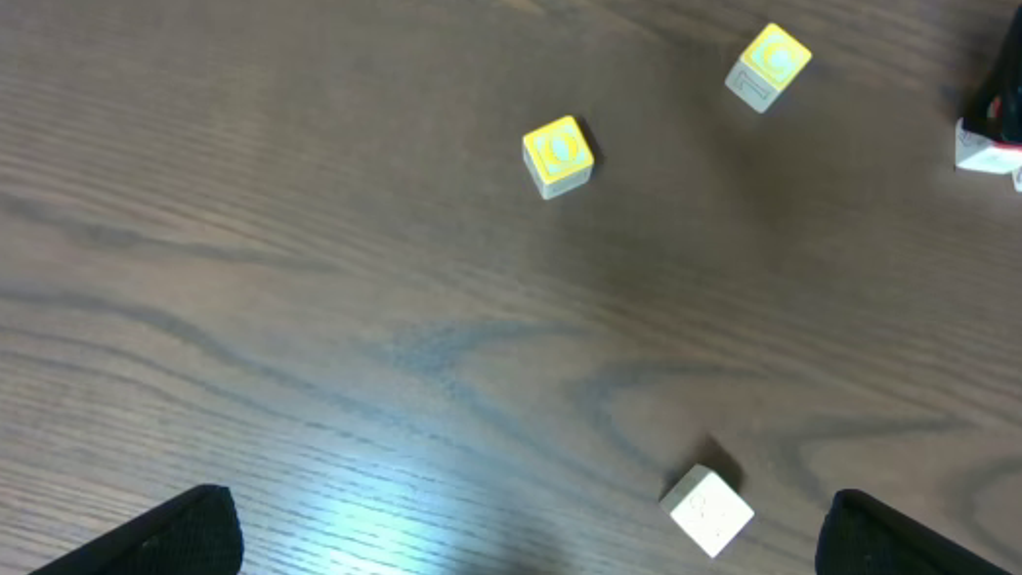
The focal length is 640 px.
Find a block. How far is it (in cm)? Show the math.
Position in the image: (702, 503)
Edges: (685, 531), (729, 487)
Apparent span = √((729 − 685)² + (531 − 487)²) = 62 px
Real span ≈ 3.1 cm
Depth = focal length × real span ÷ apparent span = 640 × 3.1 ÷ 62 = 32.0 cm
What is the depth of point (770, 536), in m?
0.336
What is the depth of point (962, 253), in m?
0.359
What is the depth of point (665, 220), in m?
0.362
